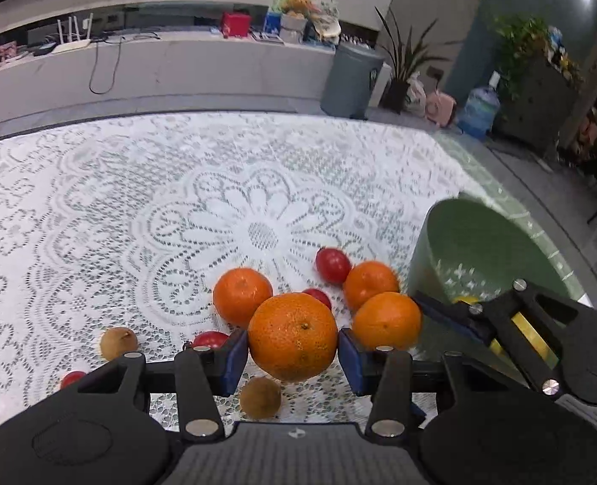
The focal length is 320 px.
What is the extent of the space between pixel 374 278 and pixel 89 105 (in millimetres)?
1665

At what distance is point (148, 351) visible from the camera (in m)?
0.20

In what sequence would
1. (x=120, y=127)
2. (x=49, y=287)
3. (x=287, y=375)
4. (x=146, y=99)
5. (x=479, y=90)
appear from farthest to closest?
(x=479, y=90), (x=146, y=99), (x=120, y=127), (x=49, y=287), (x=287, y=375)

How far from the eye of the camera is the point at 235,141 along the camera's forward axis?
0.42 metres

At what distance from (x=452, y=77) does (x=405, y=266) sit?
99.08 inches

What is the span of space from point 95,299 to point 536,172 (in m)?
3.16

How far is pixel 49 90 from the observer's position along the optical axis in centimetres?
108.1

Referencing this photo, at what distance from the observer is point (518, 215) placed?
50.0 cm

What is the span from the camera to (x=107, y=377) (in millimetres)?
72

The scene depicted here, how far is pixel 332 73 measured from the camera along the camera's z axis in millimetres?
1540

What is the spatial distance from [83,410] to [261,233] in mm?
258

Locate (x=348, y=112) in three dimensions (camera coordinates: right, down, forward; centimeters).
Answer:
(27.3, -70.8, 160.2)

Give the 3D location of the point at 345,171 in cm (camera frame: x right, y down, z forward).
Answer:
(6.5, -9.8, 42.8)

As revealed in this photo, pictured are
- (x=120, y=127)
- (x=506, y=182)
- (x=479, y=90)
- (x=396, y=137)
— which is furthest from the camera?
(x=479, y=90)

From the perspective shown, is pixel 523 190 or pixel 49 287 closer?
pixel 49 287

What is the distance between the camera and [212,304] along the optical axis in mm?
243

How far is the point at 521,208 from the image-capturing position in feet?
1.73

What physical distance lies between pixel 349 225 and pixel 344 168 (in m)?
0.12

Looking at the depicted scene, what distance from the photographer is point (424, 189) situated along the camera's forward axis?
0.45 m

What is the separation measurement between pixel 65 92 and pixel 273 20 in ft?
3.88

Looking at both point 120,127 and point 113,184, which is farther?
point 120,127

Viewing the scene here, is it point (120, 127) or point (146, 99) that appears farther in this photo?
point (146, 99)

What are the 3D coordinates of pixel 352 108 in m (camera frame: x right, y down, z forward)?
(0.290, -0.726, 1.589)
